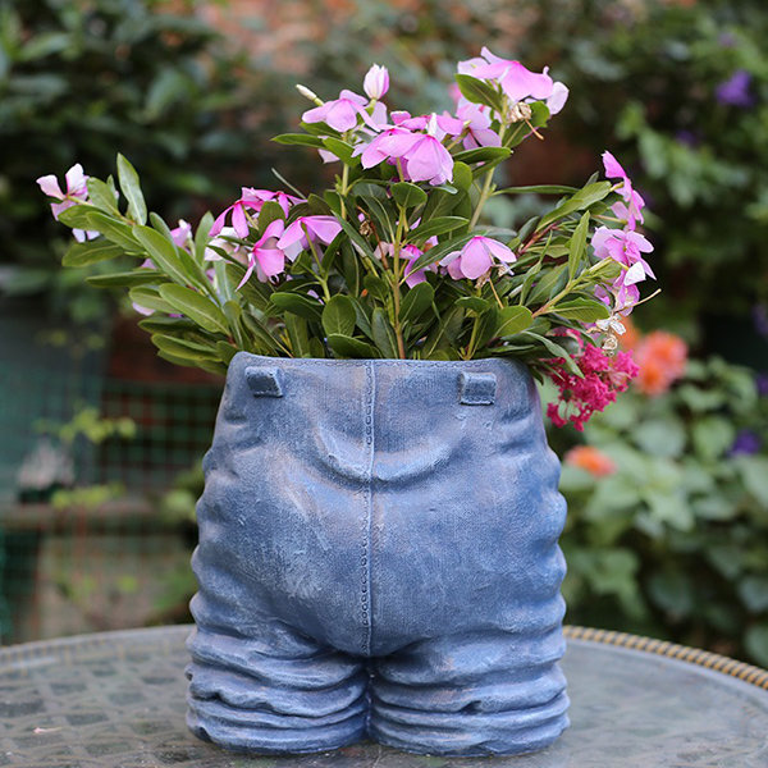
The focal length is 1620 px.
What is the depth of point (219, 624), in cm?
77.8
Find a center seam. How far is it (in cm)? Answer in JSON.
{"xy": [368, 510], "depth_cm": 74.3}
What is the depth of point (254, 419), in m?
0.768
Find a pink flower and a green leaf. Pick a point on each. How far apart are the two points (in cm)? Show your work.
Pink flower: at (513, 78), depth ≈ 77.2 cm
Green leaf: at (538, 190), depth ≈ 80.1 cm
Offset across the image ≈ 5.2 cm
Depth offset = 80.1 - 77.2 = 2.9 cm
Distance = √(offset across the image² + depth offset²) = √(5.2² + 2.9²) = 6.0 cm
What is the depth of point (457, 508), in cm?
75.1
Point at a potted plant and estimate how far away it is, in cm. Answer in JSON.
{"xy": [383, 419], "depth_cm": 75.0}
